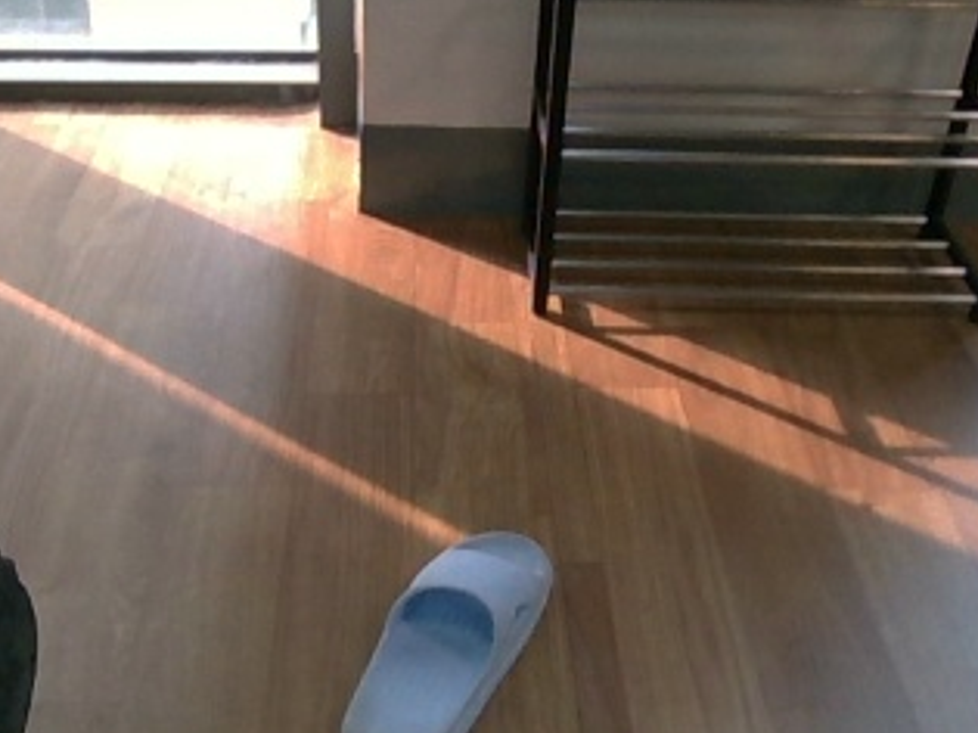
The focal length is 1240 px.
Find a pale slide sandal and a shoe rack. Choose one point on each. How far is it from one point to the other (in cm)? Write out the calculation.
Pale slide sandal: at (461, 622), depth ≈ 79.0 cm
Shoe rack: at (839, 246), depth ≈ 128.3 cm
Difference across the image ≈ 49.6 cm
Depth difference = 128.3 - 79.0 = 49.3 cm
Total distance = √(difference across the image² + depth difference²) = √(49.6² + 49.3²) = 69.9 cm
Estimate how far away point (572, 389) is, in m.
1.06
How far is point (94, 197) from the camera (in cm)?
134.9
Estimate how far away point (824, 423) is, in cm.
101.9
